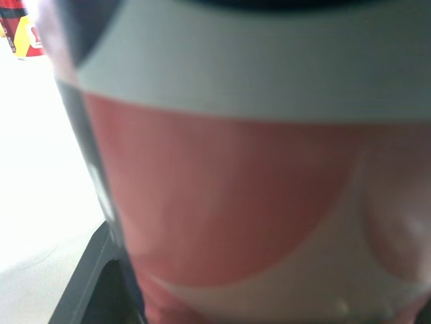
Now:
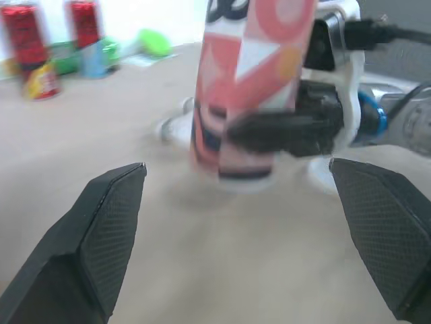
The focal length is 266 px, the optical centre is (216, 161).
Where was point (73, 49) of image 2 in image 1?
out of view
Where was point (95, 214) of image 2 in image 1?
on the gripper
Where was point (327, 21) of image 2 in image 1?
out of view
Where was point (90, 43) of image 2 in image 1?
out of view
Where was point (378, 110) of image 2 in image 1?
out of view
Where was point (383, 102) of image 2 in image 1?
out of view
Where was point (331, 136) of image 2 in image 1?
out of view
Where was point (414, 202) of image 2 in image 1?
on the gripper
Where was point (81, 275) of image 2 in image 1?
on the gripper
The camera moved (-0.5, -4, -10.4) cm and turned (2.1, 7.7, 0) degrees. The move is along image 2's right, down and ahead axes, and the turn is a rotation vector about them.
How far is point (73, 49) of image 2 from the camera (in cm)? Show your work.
Match in image 1: out of view, so can't triangulate
Estimated depth ≈ 51.8 cm
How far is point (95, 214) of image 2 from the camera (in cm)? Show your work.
Match in image 1: it moves with the camera, so can't triangulate
Estimated depth ≈ 6.3 cm
